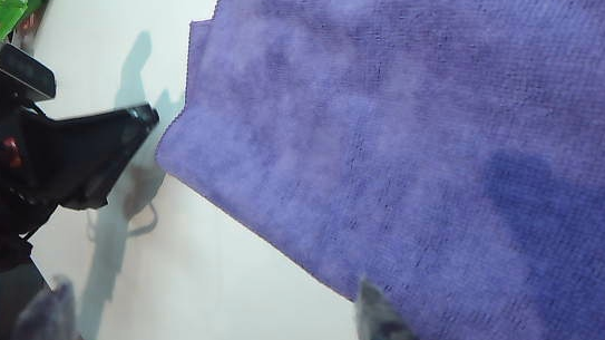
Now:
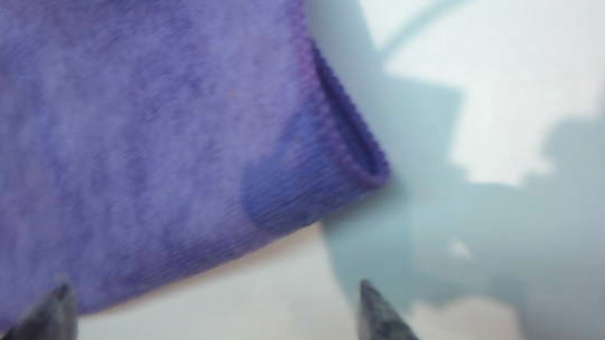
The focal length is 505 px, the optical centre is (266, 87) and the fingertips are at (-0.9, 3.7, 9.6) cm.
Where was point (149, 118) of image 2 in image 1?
[486, 204]
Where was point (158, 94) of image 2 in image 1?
[515, 197]
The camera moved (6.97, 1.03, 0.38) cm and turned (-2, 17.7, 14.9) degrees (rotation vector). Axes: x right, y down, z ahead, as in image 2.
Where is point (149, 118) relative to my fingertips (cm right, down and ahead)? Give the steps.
Same point in image 1: (486, 204)
Lens distortion: small
Without the rotation = (486, 204) rotated by (2, -17.7, -14.9) degrees = (336, 141)
Disparity in x = 336 - 149 = 187 px
Pixels from centre = 336 - 266 = 70 px
Depth = (focal length × move right - pixels from centre × move ahead) / disparity = (505 × 6.97 - 70 × 0.38) / 187 = (3519.85 - 26.6) / 187 = 3493.25 / 187 = 18.7 cm
Right of the camera = (x - centre x) × depth / focal length = (149 - 266) × 18.7 / 505 = -4.3 cm
Down from the camera = (y - centre y) × depth / focal length = (118 - 87) × 18.7 / 505 = 1.1 cm
From the fingertips = (right, down, depth) - fingertips = (-4.3, 1.1, 18.7) - (-0.9, 3.7, 9.6) = (-3.4, -2.6, 9.1) cm
Between the fingers? no
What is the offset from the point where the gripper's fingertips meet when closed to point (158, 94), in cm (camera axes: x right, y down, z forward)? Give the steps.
Same point in image 1: (515, 197)
Lens distortion: small
Without the rotation = (515, 197) rotated by (2, -17.7, -14.9) degrees = (358, 127)
Disparity in x = 358 - 158 = 200 px
Pixels from centre = 358 - 266 = 92 px
Depth = (focal length × move right - pixels from centre × move ahead) / disparity = (505 × 6.97 - 92 × 0.38) / 200 = (3519.85 - 34.96) / 200 = 3484.89 / 200 = 17.4 cm
Right of the camera = (x - centre x) × depth / focal length = (158 - 266) × 17.4 / 505 = -3.7 cm
Down from the camera = (y - centre y) × depth / focal length = (94 - 87) × 17.4 / 505 = 0.2 cm
From the fingertips = (right, down, depth) - fingertips = (-3.7, 0.2, 17.4) - (-0.9, 3.7, 9.6) = (-2.8, -3.5, 7.8) cm
Between the fingers? no
